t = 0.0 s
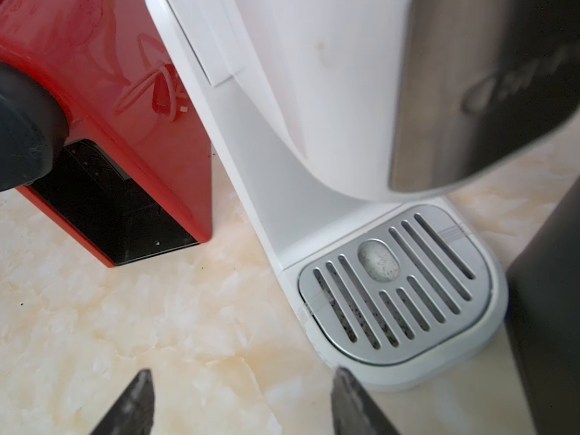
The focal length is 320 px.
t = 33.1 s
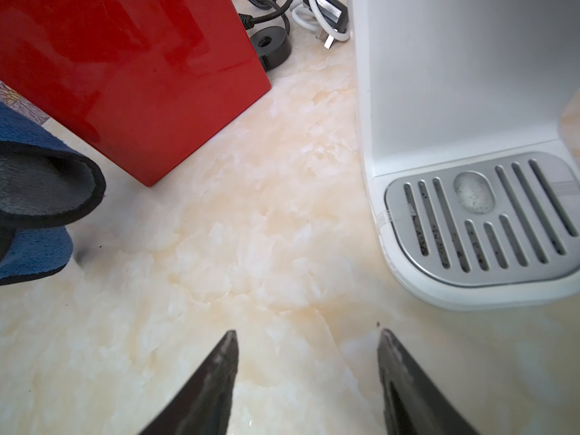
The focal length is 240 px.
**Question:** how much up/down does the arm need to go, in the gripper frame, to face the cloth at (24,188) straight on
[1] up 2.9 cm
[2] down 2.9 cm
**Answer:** 1

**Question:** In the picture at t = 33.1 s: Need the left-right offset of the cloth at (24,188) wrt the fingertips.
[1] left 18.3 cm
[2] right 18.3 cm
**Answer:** 1

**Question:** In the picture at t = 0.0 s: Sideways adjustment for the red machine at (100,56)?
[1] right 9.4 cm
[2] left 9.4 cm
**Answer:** 2

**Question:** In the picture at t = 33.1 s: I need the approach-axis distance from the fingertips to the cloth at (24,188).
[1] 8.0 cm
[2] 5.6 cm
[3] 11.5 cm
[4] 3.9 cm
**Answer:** 1

